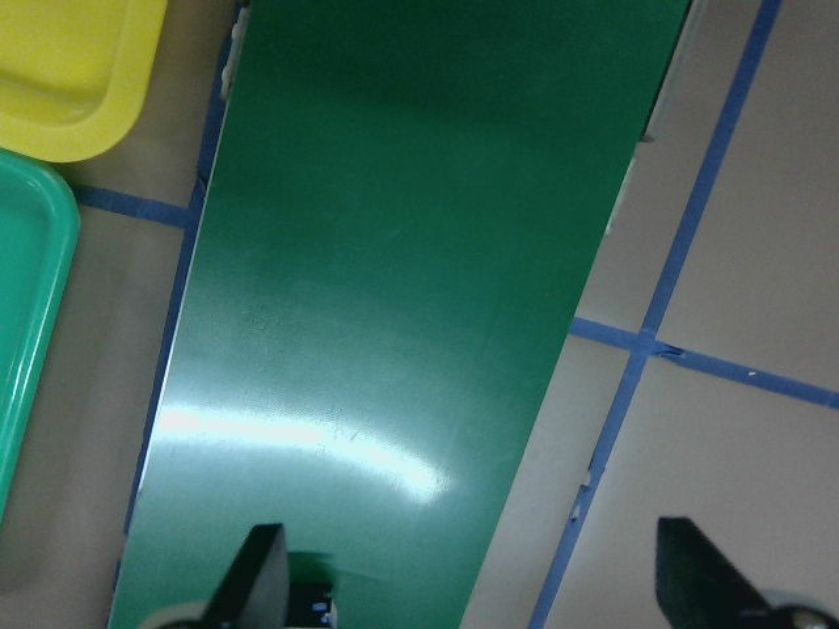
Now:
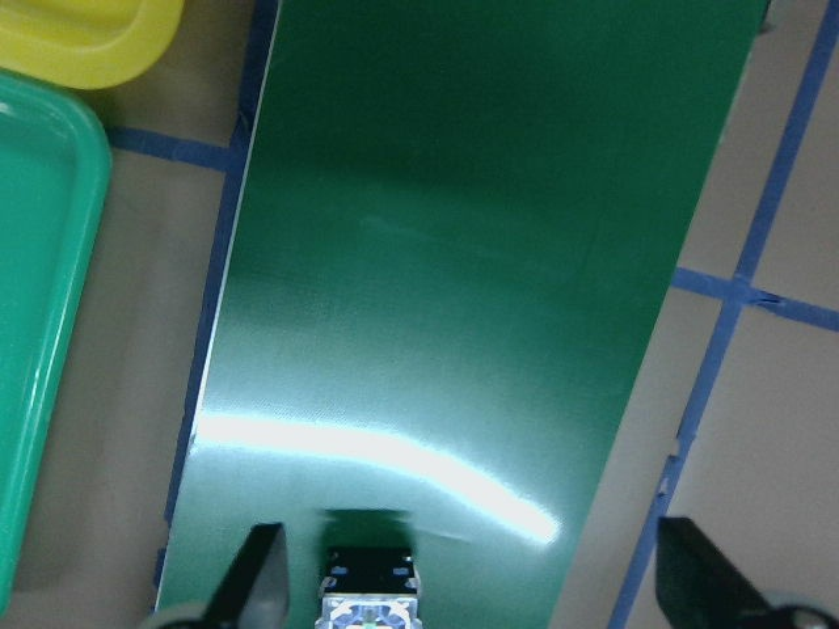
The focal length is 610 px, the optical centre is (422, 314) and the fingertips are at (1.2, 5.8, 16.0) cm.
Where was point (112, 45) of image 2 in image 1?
[80, 125]
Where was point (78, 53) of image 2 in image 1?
[49, 131]
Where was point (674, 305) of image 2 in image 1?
[586, 355]
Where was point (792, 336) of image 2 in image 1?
[693, 383]
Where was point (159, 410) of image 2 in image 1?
[120, 438]
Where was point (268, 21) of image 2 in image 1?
[222, 102]
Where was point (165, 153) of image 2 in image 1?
[130, 212]
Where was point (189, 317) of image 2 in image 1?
[149, 355]
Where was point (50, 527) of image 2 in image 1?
[19, 535]
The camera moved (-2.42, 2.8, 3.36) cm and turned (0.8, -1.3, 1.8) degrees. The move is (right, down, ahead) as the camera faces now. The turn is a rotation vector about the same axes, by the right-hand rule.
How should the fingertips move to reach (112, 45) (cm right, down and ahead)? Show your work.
Same point in image 1: (80, 125)
Lens distortion: small
Corrected for the turn = (80, 125) rotated by (-0.8, 1.3, -1.8) degrees = (94, 147)
Disparity in y = 147 - 45 = 102 px
Pixels from centre = 147 - 314 = -167 px
Depth = (focal length * move down - pixels from centre * move ahead) / disparity = (610 * 2.8 - (-167) * 3.36) / 102 = (1708 - (-561.12)) / 102 = 2269.12 / 102 = 22.2 cm
Right of the camera = (x - centre x) * depth / focal length = (112 - 422) * 22.2 / 610 = -11.3 cm
Down from the camera = (y - centre y) * depth / focal length = (45 - 314) * 22.2 / 610 = -9.8 cm
From the fingertips = (right, down, depth) - fingertips = (-11.3, -9.8, 22.2) - (1.2, 5.8, 16.0) = (-12.5, -15.6, 6.2) cm
Would the fingertips close on that exact spot? no
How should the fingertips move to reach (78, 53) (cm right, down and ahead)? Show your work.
Same point in image 1: (49, 131)
Lens distortion: small
Corrected for the turn = (49, 131) rotated by (-0.8, 1.3, -1.8) degrees = (64, 154)
Disparity in y = 154 - 53 = 101 px
Pixels from centre = 154 - 314 = -160 px
Depth = (focal length * move down - pixels from centre * move ahead) / disparity = (610 * 2.8 - (-160) * 3.36) / 101 = (1708 - (-537.6)) / 101 = 2245.6 / 101 = 22.2 cm
Right of the camera = (x - centre x) * depth / focal length = (78 - 422) * 22.2 / 610 = -12.5 cm
Down from the camera = (y - centre y) * depth / focal length = (53 - 314) * 22.2 / 610 = -9.5 cm
From the fingertips = (right, down, depth) - fingertips = (-12.5, -9.5, 22.2) - (1.2, 5.8, 16.0) = (-13.7, -15.3, 6.2) cm
Would the fingertips close on that exact spot? no
